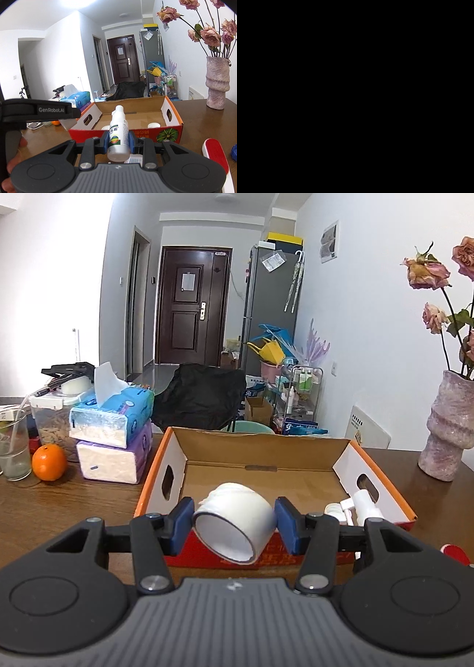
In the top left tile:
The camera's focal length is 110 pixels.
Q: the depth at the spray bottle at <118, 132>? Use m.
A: about 0.130 metres
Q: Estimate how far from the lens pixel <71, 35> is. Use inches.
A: about 89.6 inches
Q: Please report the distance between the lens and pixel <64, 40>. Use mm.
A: about 2351 millimetres
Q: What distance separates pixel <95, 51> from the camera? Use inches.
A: about 127.5 inches
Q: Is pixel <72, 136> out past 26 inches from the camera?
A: no
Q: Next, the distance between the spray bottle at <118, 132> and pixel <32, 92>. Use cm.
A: about 463.6 centimetres
